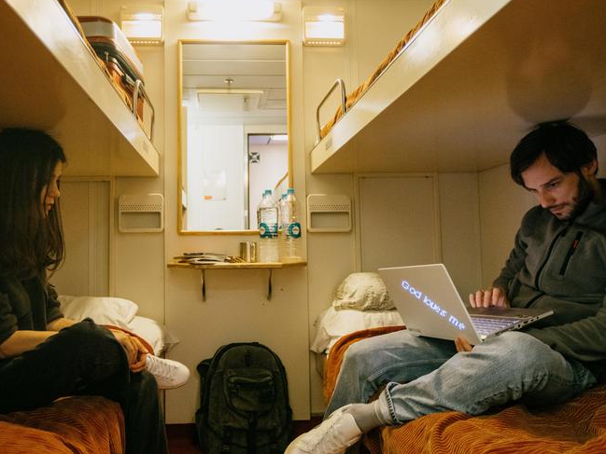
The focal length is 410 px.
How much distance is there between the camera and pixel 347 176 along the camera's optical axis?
6.94 ft

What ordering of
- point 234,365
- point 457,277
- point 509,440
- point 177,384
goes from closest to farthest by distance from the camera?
point 509,440
point 177,384
point 234,365
point 457,277

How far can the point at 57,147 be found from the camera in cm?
104

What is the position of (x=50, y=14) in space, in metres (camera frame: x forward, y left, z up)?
(0.70, 0.45, 0.38)

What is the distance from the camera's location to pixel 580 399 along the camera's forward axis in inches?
40.2

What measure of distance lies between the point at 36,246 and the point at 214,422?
1044 millimetres

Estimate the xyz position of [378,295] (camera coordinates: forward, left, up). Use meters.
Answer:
(1.85, -0.33, -0.30)

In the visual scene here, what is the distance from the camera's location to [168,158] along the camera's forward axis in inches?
77.6

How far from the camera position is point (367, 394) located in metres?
1.18

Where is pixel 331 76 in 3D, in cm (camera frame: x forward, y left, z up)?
(213, -14, 78)

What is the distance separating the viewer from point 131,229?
1912mm

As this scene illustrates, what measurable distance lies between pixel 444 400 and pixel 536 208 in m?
0.85

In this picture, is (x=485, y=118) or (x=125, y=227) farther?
(x=125, y=227)

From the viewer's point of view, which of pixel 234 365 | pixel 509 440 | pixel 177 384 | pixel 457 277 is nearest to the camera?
pixel 509 440

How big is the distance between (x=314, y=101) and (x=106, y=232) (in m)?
1.23

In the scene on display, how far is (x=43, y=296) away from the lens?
3.67 ft

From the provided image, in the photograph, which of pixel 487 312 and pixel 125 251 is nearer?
pixel 487 312

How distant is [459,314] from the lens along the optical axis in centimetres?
106

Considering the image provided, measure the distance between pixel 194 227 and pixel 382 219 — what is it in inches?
37.4

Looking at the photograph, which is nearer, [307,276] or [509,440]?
[509,440]

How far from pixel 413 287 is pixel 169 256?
1.21m

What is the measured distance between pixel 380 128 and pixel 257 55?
1.03 metres

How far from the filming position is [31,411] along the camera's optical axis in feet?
2.75
